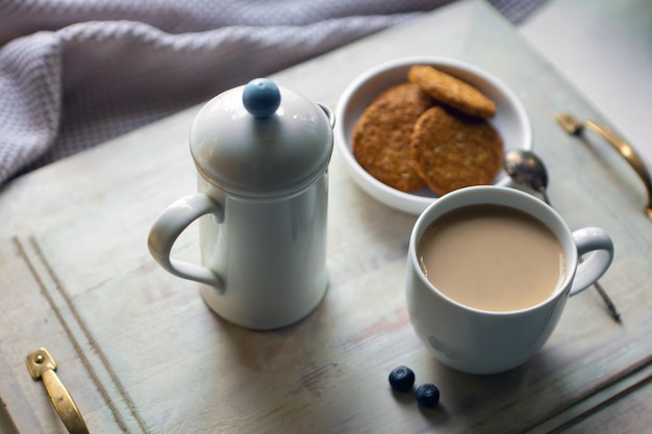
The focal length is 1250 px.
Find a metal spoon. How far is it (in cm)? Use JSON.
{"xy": [538, 183], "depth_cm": 80.4}
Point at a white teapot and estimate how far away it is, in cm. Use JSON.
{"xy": [256, 206], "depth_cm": 65.3}
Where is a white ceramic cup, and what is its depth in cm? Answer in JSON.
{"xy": [498, 328], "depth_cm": 65.9}
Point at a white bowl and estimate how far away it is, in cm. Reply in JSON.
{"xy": [398, 74], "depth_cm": 86.3}
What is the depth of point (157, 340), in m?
0.734
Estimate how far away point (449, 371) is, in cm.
72.5
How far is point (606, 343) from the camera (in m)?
0.738
